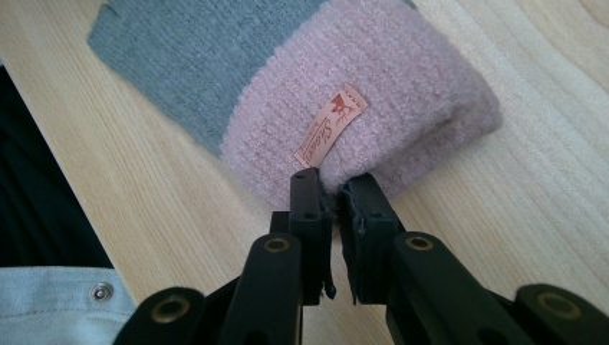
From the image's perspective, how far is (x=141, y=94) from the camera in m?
0.15

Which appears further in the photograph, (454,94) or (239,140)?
(239,140)

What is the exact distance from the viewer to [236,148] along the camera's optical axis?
136 millimetres

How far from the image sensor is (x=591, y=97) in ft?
0.37

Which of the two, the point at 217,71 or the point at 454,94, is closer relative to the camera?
the point at 454,94

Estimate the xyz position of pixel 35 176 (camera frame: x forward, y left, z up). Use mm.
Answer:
(183, 159, -2)

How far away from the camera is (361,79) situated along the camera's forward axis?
0.12m

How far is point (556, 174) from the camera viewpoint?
4.47 inches

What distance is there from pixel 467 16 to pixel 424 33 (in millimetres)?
30

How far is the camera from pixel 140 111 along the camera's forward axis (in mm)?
154

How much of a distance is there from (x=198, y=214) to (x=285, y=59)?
0.262 ft

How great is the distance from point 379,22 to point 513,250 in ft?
0.33

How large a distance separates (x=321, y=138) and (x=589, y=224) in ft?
0.33

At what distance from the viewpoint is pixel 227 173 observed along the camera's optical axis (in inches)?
5.60

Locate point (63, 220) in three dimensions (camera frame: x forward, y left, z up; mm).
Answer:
(179, 138, -28)

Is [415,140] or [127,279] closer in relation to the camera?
[415,140]

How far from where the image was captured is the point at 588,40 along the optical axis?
11.3 cm

